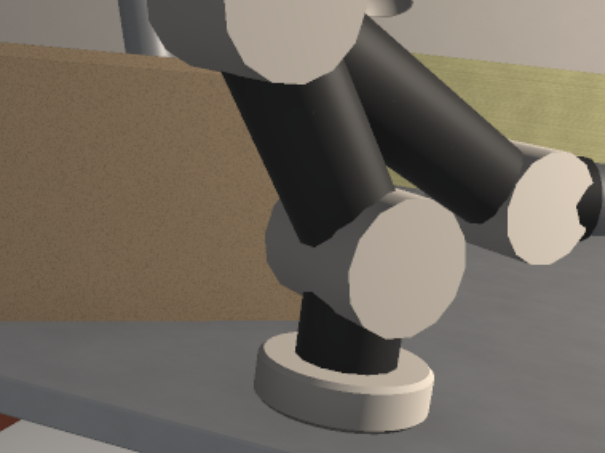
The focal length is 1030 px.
Figure out the depth difference between the bowl at column 387, row 0 and the closer pixel column 166, row 64
Around 63 cm, I think.

how far is pixel column 166, row 64 from the bowl at column 387, row 0 in real life
72 cm or so.

I need to know which is nearer the camera, pixel column 134, row 26 or pixel column 257, row 382.
pixel column 257, row 382

Please compute the straight-line distance between pixel column 134, row 26 and pixel column 88, row 230.
Roughly 58 cm in a straight line.

Please report the distance between the lens and pixel column 372, row 8.
The depth is 176 cm.

Could you estimate how far pixel column 225, row 240 is from the camera?
About 92 cm from the camera.

